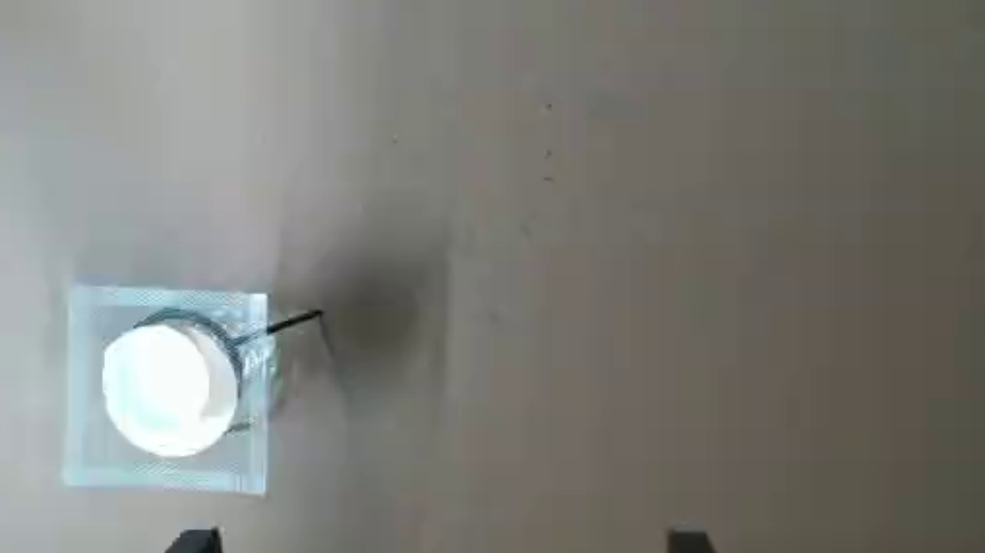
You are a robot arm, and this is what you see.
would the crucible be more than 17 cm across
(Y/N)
N

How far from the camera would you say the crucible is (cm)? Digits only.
45.2

